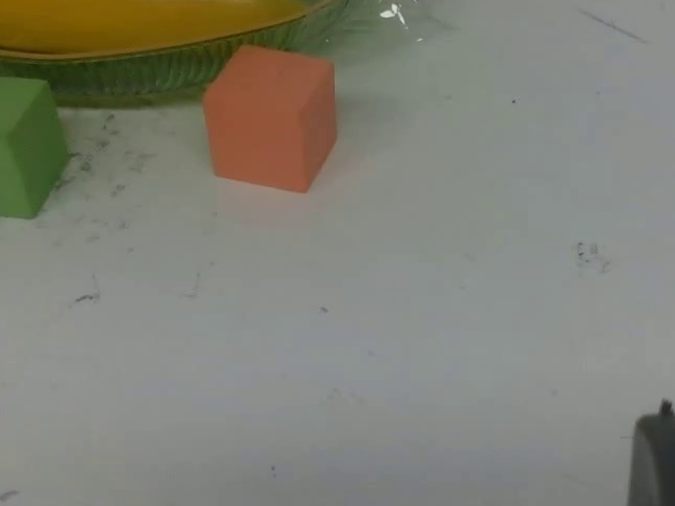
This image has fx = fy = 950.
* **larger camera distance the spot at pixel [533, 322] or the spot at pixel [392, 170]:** the spot at pixel [392, 170]
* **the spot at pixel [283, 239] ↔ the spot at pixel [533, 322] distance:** 8.9 centimetres
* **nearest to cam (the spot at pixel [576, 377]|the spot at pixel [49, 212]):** the spot at pixel [576, 377]
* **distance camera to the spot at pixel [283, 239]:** 32.5 centimetres
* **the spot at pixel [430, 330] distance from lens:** 29.3 centimetres
